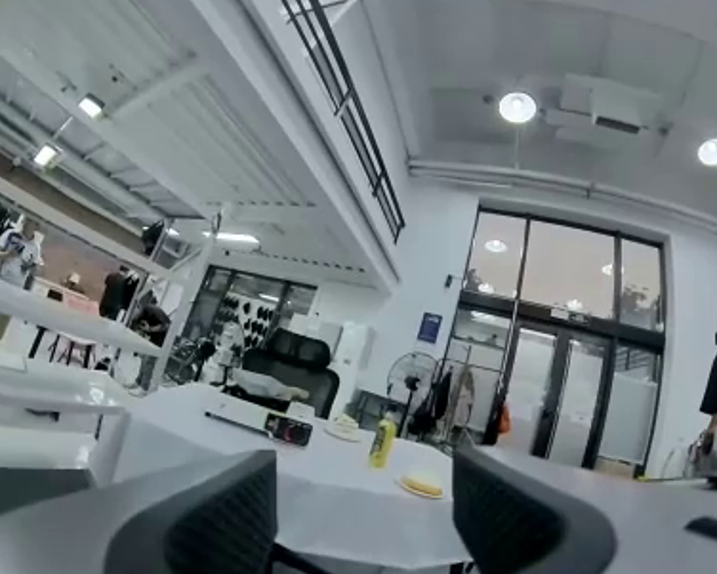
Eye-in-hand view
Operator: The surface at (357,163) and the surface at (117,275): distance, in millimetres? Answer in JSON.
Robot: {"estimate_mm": 4385}
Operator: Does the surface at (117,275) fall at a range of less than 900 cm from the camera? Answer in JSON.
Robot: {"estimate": true}
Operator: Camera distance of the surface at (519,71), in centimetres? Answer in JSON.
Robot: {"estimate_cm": 335.0}
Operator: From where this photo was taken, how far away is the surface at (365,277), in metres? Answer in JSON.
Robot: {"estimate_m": 4.864}
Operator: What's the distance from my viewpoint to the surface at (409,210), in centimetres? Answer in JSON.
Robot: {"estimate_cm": 518.1}
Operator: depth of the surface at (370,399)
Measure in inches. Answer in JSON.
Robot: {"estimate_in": 159.0}
